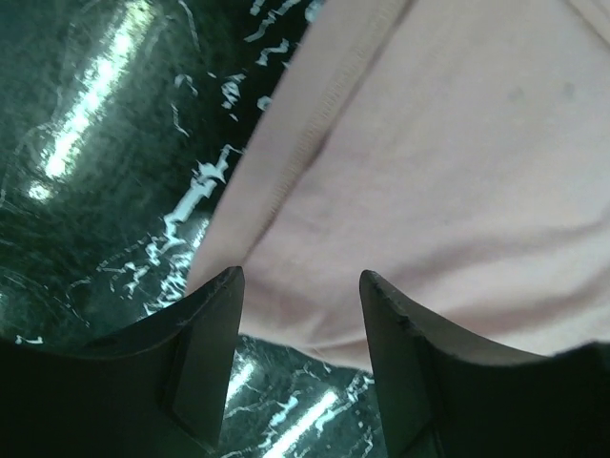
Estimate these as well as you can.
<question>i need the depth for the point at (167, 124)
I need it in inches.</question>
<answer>5.8</answer>
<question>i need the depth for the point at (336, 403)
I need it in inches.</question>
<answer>9.9</answer>
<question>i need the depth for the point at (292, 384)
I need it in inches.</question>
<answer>9.2</answer>
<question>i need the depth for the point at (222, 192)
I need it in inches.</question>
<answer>6.5</answer>
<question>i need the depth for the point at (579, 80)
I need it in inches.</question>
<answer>6.8</answer>
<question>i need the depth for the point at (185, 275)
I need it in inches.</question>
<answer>7.1</answer>
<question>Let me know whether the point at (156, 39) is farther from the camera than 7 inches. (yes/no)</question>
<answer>no</answer>
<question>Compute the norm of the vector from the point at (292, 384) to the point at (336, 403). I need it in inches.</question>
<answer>1.6</answer>
